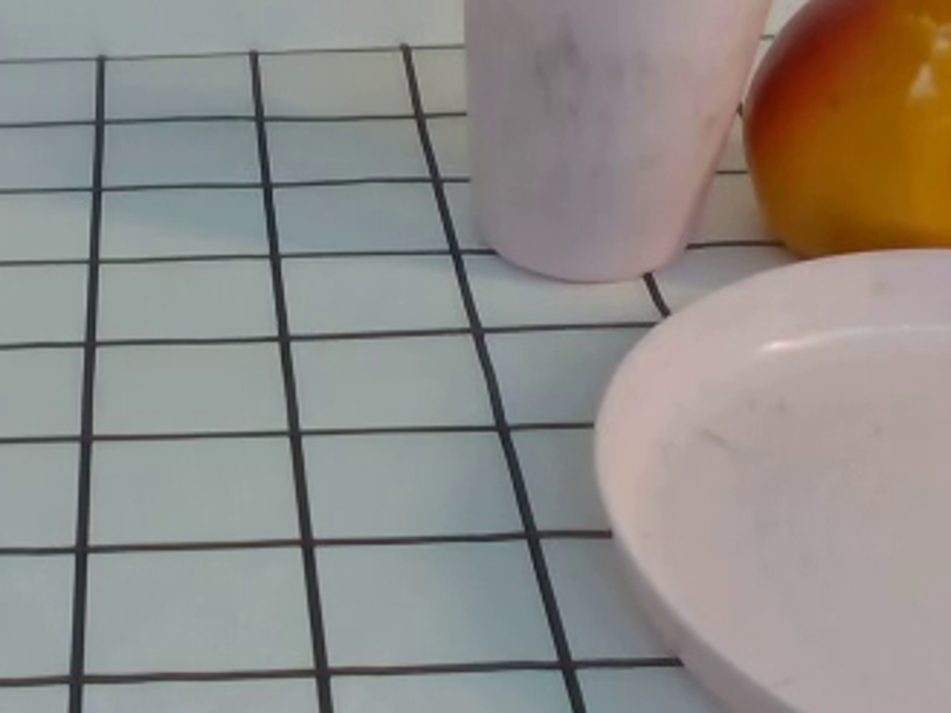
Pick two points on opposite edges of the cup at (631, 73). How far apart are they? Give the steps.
True size ≈ 6.8 cm
Edge pixels: (468, 73), (749, 73)
Size in pixels = 749 - 468 = 281 px
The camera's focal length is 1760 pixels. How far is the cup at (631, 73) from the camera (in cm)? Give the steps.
Depth = focal length * true size / size in pixels = 1760 * 6.8 / 281 = 42.6 cm
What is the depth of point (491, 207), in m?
0.465
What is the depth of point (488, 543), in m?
0.375
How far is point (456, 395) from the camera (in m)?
0.418
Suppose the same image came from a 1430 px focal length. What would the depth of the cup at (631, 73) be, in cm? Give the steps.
Depth = focal length * true size / size in pixels = 1430 * 6.8 / 281 = 34.6 cm
